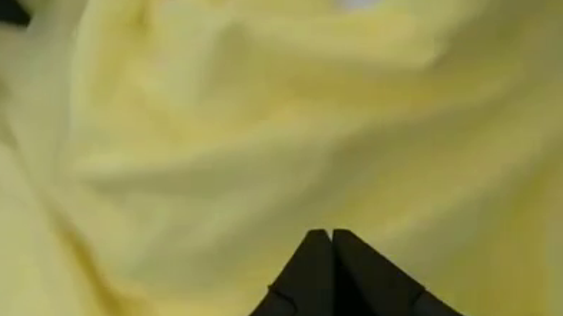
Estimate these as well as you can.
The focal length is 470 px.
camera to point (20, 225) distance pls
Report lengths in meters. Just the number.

0.290

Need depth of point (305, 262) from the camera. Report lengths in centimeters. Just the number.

8.5

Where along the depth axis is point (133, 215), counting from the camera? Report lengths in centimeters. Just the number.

23.6

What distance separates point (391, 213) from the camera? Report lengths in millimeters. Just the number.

183

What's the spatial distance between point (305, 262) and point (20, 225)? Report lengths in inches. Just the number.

10.4

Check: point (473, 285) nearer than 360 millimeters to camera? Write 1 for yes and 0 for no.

1

